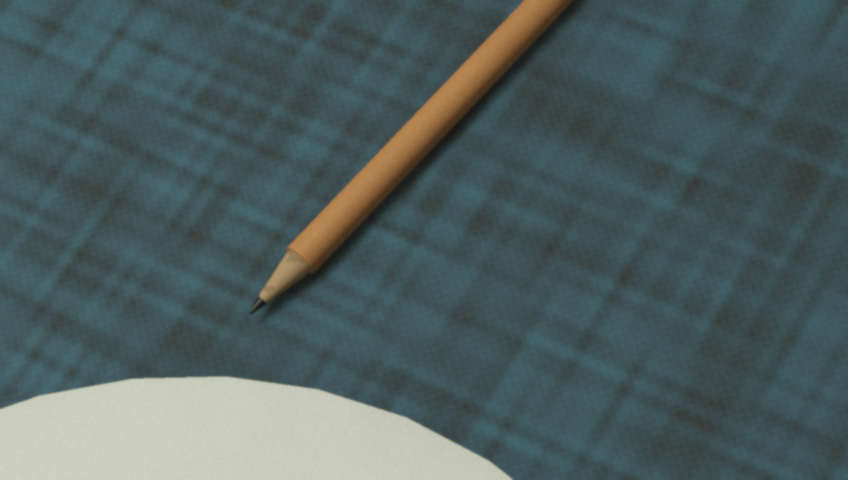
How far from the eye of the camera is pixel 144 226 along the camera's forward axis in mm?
659

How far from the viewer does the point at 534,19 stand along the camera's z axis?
662 millimetres

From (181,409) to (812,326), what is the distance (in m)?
0.143

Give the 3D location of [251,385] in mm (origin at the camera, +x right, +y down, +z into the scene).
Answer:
(-39, 33, 616)

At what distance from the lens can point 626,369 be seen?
618 mm

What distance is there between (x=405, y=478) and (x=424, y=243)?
6.9 centimetres

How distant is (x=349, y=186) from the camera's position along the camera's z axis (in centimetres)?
64.6

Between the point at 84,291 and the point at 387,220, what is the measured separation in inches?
2.93

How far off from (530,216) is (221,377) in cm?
8.3

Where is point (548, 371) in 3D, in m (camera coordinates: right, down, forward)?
(0.028, 0.030, 0.621)

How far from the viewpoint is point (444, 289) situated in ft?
2.088

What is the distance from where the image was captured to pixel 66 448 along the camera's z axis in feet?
2.024

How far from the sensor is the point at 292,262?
25.13 inches

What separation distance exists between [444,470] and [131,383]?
7.7 centimetres

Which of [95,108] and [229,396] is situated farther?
[95,108]

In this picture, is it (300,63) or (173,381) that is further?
(300,63)

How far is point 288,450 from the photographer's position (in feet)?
1.993

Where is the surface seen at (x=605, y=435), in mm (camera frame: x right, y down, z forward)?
(41, 44, 610)

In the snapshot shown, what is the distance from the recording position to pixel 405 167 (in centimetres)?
64.9

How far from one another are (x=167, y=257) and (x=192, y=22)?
6.9 centimetres
